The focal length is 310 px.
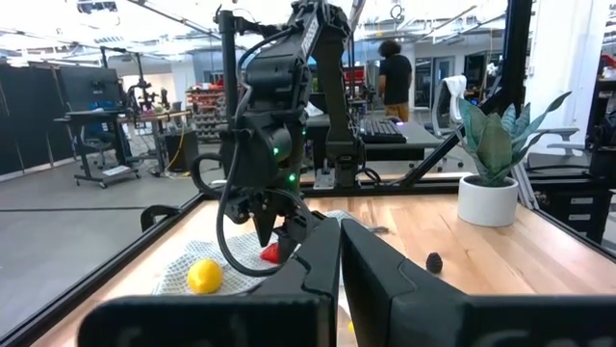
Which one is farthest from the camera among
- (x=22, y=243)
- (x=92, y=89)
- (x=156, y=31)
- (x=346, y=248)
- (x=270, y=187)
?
(x=156, y=31)

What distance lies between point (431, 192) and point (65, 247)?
2632 millimetres

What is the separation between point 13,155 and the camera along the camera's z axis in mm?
3865

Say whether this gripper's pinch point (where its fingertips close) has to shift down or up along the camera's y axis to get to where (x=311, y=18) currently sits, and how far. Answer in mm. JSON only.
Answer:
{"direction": "up", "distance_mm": 234}

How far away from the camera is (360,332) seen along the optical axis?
78 mm

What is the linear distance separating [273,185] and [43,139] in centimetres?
509.5

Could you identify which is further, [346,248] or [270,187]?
[270,187]

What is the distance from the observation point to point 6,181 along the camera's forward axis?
4.040 metres

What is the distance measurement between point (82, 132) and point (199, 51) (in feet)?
6.561

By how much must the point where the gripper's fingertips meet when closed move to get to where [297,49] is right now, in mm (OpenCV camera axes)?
(-25, -169, 258)

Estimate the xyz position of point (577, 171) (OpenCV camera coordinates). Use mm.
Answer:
(788, -16, 909)

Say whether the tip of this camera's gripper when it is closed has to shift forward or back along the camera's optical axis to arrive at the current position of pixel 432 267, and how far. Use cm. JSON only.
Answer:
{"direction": "forward", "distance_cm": 34.1}

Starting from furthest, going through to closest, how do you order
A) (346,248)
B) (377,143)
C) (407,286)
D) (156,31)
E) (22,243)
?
(156,31), (22,243), (377,143), (346,248), (407,286)

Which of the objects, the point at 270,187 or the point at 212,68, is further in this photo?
the point at 212,68

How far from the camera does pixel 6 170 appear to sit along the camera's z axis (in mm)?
3830

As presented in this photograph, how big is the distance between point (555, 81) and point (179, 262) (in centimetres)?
422.6

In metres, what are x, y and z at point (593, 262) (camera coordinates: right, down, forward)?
(0.416, 0.127, 0.454)

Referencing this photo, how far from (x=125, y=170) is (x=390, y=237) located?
4.052 m

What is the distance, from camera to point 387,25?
13.779 ft

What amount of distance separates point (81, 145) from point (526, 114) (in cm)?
453.2

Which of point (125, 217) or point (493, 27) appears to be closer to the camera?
point (125, 217)

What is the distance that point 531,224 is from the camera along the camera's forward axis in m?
0.584

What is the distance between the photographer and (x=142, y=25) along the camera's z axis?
4553 mm

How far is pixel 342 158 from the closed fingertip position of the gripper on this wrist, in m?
0.653

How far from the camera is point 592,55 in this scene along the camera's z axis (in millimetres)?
3226

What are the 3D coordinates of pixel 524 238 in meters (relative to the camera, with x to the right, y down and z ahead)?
(0.366, 0.106, 0.529)

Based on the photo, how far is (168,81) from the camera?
15.904 feet
